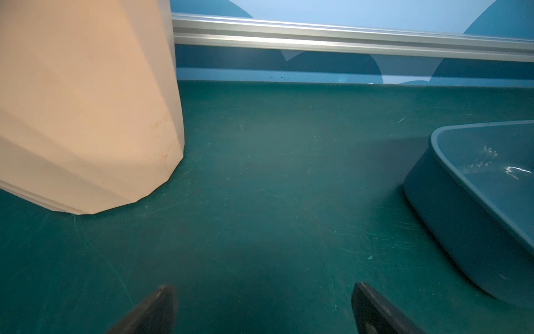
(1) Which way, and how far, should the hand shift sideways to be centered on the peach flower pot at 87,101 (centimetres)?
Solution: 9.9 centimetres to the left
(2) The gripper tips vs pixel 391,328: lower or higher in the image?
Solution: higher
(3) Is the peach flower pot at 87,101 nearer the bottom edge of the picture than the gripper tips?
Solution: no
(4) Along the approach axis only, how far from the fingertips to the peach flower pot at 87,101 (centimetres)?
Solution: 4.8 centimetres
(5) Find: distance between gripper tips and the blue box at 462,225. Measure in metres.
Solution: 0.168 metres
